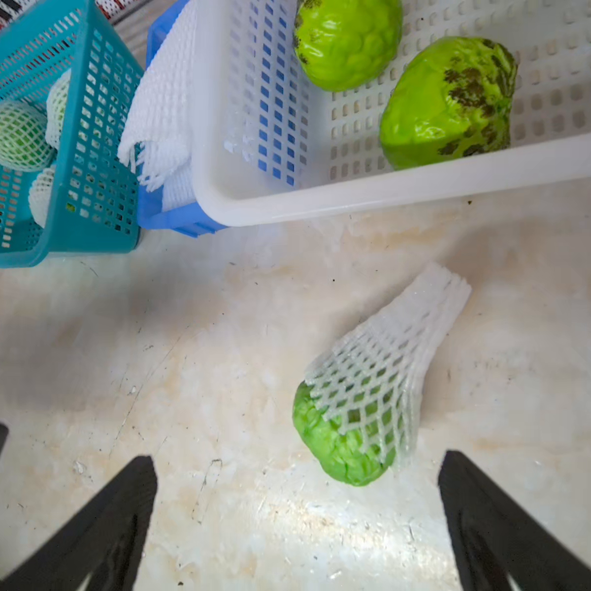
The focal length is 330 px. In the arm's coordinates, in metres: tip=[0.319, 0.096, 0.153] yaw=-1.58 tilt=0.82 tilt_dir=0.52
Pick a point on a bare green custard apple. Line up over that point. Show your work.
Bare green custard apple: at (348, 33)
Going straight down, the gripper lands at: (378, 428)
Error right in the image ≈ -0.003 m
Error up in the image ≈ 0.221 m
Image right, in the arm's axes = (cos(yaw), sin(yaw)) = (cos(-1.58), sin(-1.58)) = (-0.009, -1.000)
Image up, in the arm's axes = (-sin(yaw), cos(yaw)) = (1.000, -0.009)
Move = error right · image right + error up · image up = -0.003 · (-0.009, -1.000) + 0.221 · (1.000, -0.009) = (0.221, 0.001) m
Target = tip + move = (0.319, 0.096) + (0.221, 0.001) = (0.540, 0.097) m
Length of the move = √(0.221² + 0.001²) = 0.221 m
Already lined up (within 0.02 m)? 0.221 ≥ 0.02, so no
